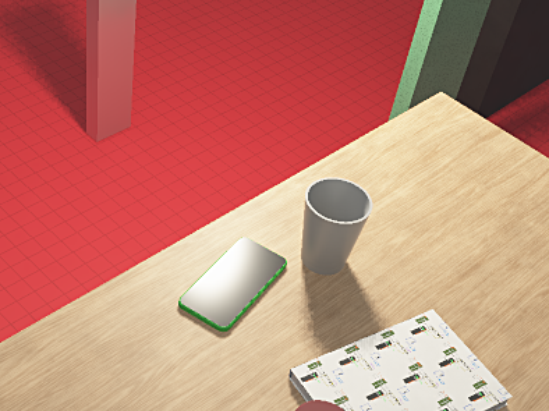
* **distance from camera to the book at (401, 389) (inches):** 38.2
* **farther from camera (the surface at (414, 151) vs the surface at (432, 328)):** surface at (414, 151)
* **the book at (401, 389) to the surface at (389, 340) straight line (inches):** 2.7
